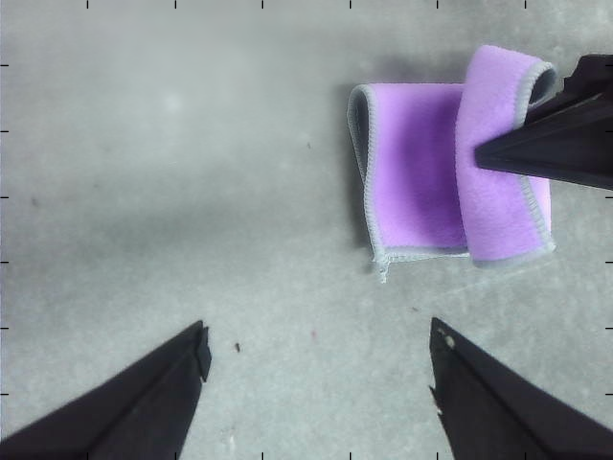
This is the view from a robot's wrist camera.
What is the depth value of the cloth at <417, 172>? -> 26.4cm
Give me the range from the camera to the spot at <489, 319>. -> 29.8cm
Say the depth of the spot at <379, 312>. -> 27.1cm
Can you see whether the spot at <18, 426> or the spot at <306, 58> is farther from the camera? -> the spot at <306, 58>
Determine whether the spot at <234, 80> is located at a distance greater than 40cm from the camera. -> no
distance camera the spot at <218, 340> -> 23.7cm
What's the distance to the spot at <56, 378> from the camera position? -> 21.0cm
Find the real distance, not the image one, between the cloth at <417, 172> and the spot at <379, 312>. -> 8.9cm
